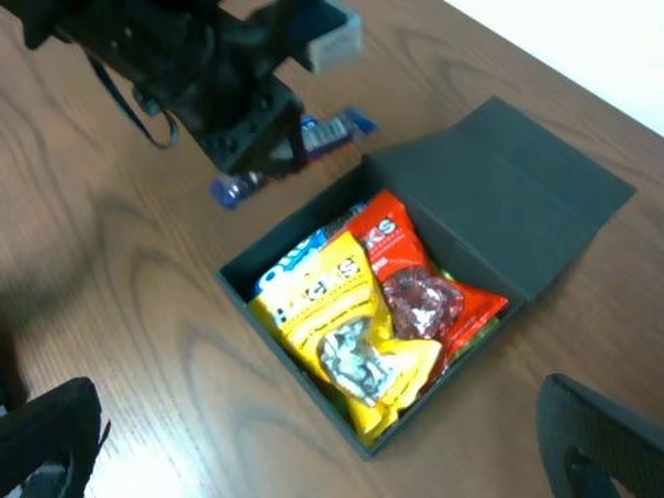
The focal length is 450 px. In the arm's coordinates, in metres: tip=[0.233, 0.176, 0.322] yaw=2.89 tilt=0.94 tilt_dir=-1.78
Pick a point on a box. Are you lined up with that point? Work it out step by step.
Box: pixel (511, 199)
Spot straight below the gripper: (334, 477)
Error right in the image ≈ 0.190 m
Error up in the image ≈ 0.257 m
Image right, in the arm's axes = (cos(yaw), sin(yaw)) = (cos(2.89), sin(2.89)) = (-0.969, 0.249)
Image up, in the arm's axes = (-sin(yaw), cos(yaw)) = (-0.249, -0.969)
Move = error right · image right + error up · image up = 0.190 · (-0.969, 0.249) + 0.257 · (-0.249, -0.969) = (-0.248, -0.202) m
Target = tip + move = (0.233, 0.176) + (-0.248, -0.202) = (-0.015, -0.026) m
Length of the move = √((-0.248)² + (-0.202)²) = 0.320 m
Lined up (within 0.02 m)? 0.320 ≥ 0.02, so no
